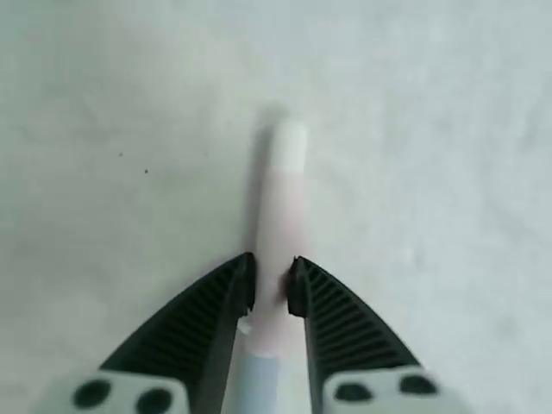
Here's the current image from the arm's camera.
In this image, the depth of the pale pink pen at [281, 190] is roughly 12.0 centimetres.
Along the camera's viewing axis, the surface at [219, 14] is 11.0 centimetres out.
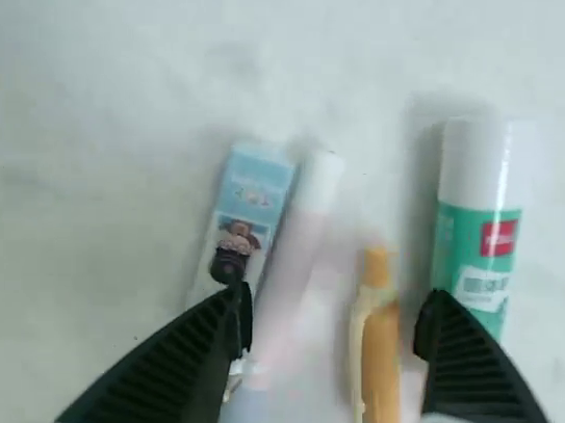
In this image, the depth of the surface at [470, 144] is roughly 10.8 centimetres.
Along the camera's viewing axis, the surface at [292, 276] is 12.6 centimetres out.
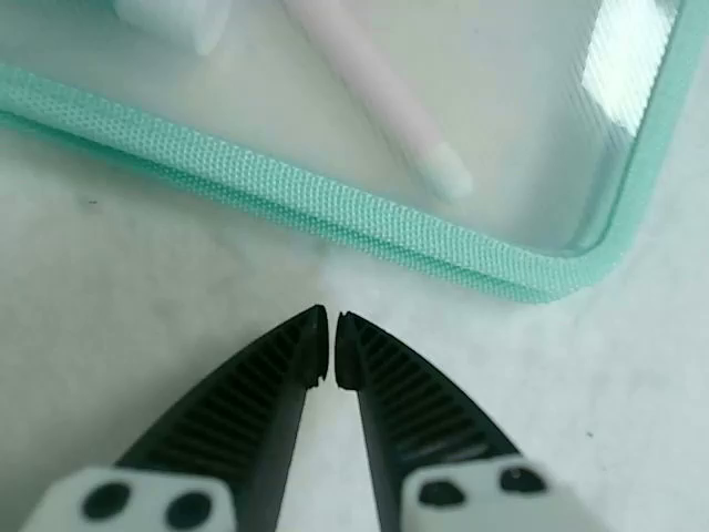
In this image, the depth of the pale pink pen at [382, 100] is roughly 15.7 centimetres.
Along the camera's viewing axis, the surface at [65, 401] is 14.6 centimetres out.
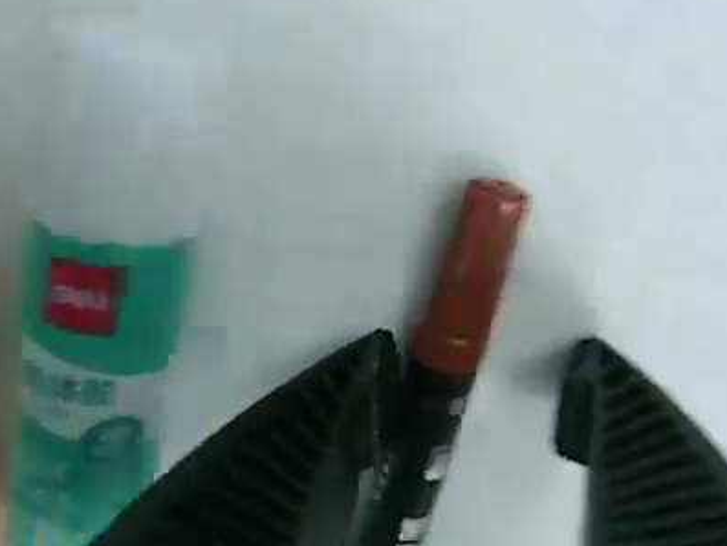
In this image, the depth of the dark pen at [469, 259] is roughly 10.4 centimetres.
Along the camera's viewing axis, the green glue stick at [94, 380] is 10.5 centimetres out.
